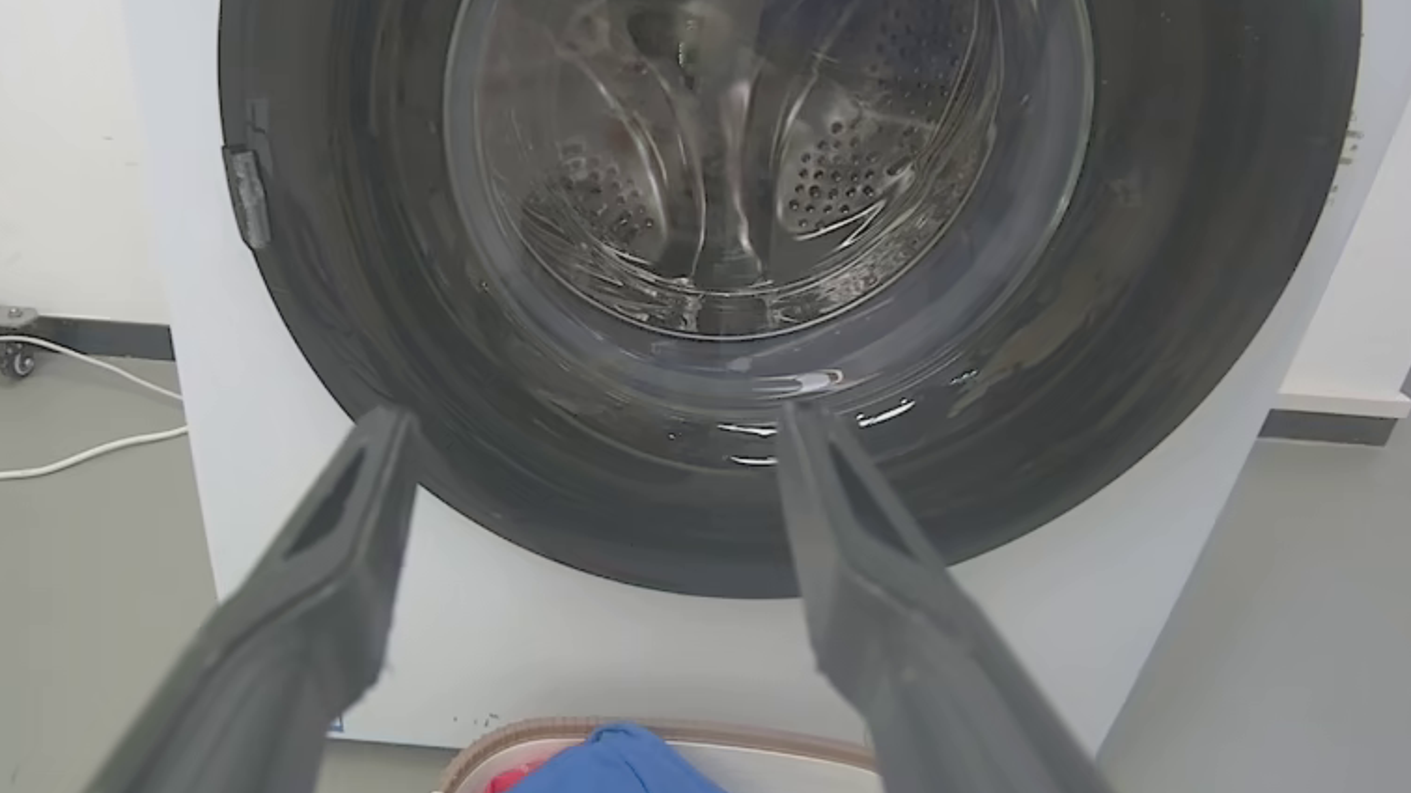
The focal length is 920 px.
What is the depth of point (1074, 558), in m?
0.55
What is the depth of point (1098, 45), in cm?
39.1
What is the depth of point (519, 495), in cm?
49.9
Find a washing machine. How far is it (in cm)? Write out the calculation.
Position in the image: (745, 69)
Edges: (159, 238), (1341, 238)
Span in the image = 1341 - 159 = 1182 px
Actual span ~ 59.5 cm
Depth = focal length * actual span / span in the image = 920 * 59.5 / 1182 = 46.3 cm
